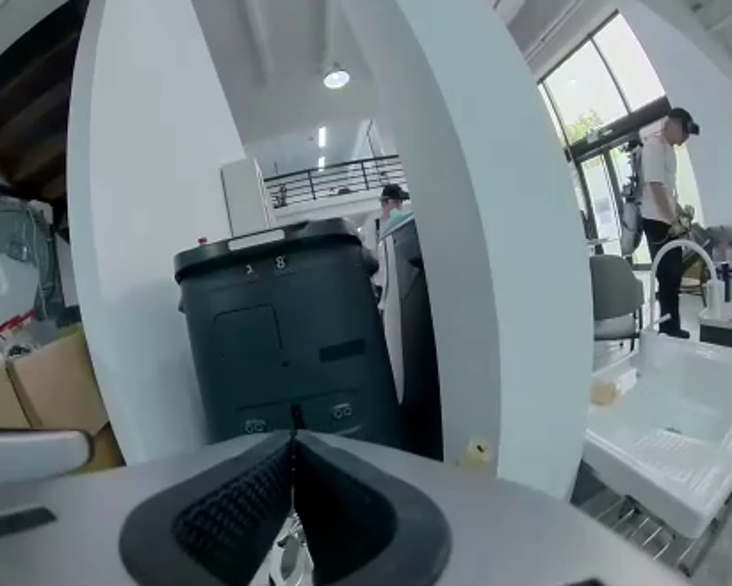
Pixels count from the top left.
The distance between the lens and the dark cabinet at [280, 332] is 61.5 centimetres.
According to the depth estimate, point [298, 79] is 427.4 centimetres from the camera.
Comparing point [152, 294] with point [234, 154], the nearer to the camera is point [152, 294].
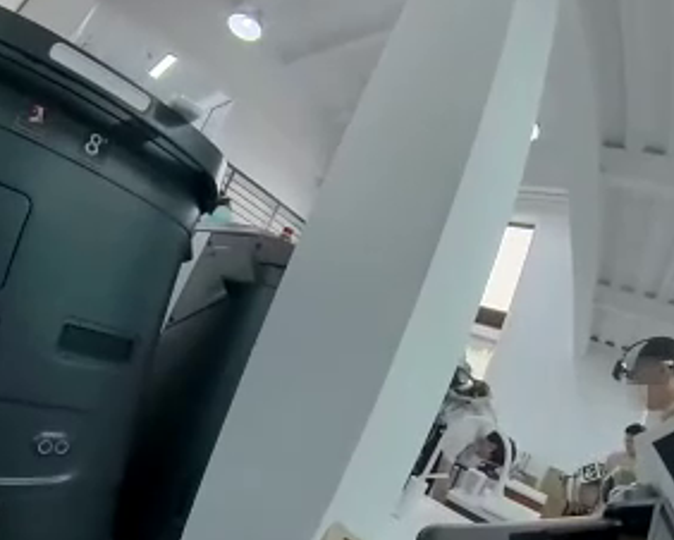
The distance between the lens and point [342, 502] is 37.0 centimetres.
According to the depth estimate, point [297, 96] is 625.9 centimetres from the camera.
